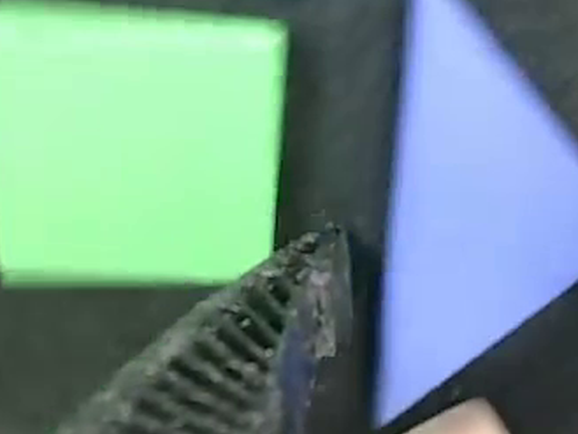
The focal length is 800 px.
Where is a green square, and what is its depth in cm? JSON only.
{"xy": [130, 120], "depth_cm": 10.6}
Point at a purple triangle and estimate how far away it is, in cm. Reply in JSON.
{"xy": [505, 213], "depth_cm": 12.1}
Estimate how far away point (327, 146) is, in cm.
11.5
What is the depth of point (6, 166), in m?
0.105
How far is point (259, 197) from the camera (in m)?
0.111
